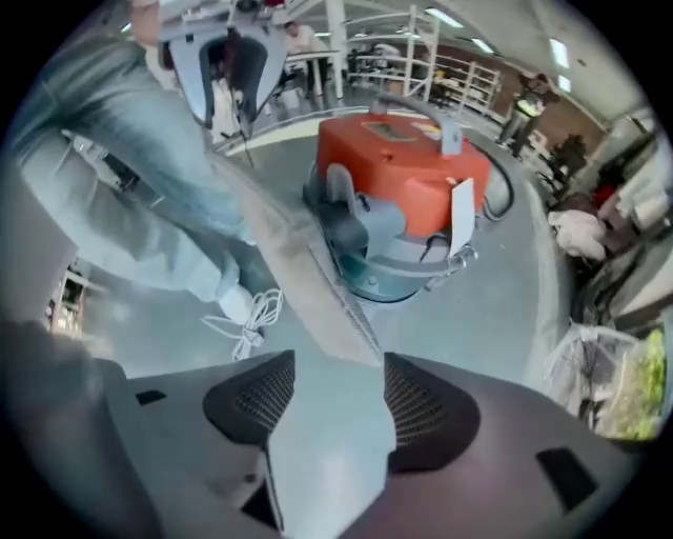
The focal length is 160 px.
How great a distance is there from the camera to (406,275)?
218mm

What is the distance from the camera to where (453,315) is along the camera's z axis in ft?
1.570

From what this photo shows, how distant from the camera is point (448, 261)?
204 mm

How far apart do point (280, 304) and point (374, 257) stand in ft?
1.426

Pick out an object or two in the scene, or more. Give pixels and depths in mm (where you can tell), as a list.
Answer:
- white tag (461, 215): 153 mm
- vacuum (404, 174): 130 mm
- bag (284, 247)

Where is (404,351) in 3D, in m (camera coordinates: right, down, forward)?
(0.219, 0.245, 0.455)

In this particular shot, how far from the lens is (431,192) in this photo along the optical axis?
0.450 feet

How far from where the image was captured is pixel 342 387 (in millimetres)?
435

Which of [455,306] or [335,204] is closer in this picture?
[335,204]

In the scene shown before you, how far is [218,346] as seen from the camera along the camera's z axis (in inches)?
19.86

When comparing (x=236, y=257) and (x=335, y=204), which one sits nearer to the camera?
(x=335, y=204)

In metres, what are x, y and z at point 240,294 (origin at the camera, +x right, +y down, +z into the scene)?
(-0.356, 0.074, 0.536)

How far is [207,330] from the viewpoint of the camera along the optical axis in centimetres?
53.3

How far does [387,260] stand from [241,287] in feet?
1.828

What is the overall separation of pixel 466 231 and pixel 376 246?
0.126 m

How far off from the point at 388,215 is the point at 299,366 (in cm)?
51.1

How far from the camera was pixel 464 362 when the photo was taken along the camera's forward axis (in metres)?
0.419
